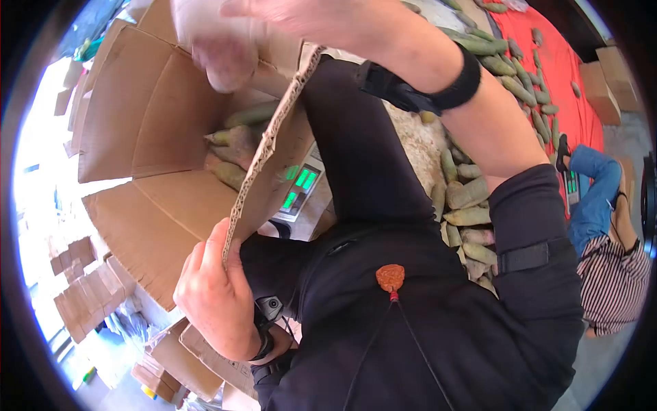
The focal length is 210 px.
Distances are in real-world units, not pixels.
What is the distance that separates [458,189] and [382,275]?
540 mm

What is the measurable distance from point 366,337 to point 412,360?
0.183 ft

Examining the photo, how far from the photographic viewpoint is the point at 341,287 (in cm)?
27.9

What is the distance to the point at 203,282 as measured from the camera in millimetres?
134

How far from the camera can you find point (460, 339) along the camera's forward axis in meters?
0.126

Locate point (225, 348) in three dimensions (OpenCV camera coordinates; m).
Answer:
(-0.107, 0.135, 0.144)

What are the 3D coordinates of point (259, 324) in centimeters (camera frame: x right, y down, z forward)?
(-10.1, 15.2, 22.4)

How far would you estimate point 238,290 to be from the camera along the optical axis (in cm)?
16.4

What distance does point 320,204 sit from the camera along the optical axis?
0.720m

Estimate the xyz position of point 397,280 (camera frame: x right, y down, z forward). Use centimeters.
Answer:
(6.8, 8.7, 22.7)

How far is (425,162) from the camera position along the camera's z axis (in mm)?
706

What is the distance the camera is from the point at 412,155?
2.288 feet

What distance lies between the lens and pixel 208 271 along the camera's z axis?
141 mm

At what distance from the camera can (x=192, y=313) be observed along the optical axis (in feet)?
0.444
